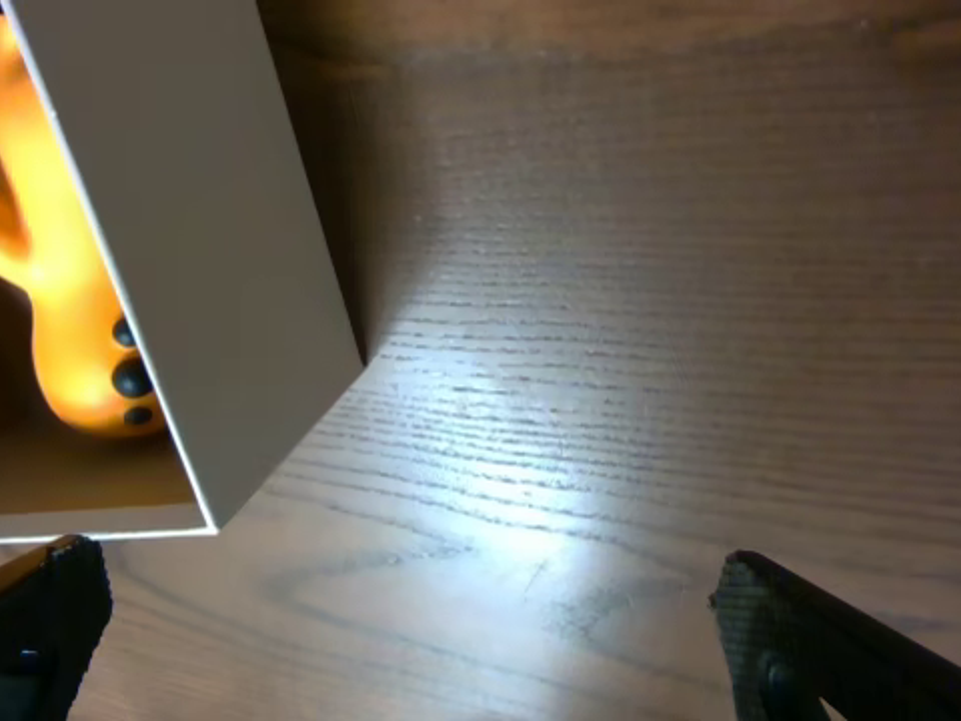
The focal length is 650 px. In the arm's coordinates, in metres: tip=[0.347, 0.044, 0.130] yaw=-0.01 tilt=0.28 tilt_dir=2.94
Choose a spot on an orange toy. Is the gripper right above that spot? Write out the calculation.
Orange toy: pixel (19, 227)
Going straight down, the gripper lands at: (522, 313)
Gap right in the image ≈ -0.145 m
Gap up in the image ≈ 0.032 m
Image right, in the arm's axes = (cos(yaw), sin(yaw)) = (cos(-0.01), sin(-0.01)) = (1.000, -0.010)
Image up, in the arm's axes = (-sin(yaw), cos(yaw)) = (0.010, 1.000)
Move = gap right × image right + gap up × image up = -0.145 × (1.000, -0.010) + 0.032 × (0.010, 1.000) = (-0.145, 0.033) m
Goal = tip + move = (0.347, 0.044) + (-0.145, 0.033) = (0.202, 0.077) m
Distance to move = √((-0.145)² + 0.033²) = 0.149 m
Lined up (within 0.02 m)? 0.149 ≥ 0.02, so no
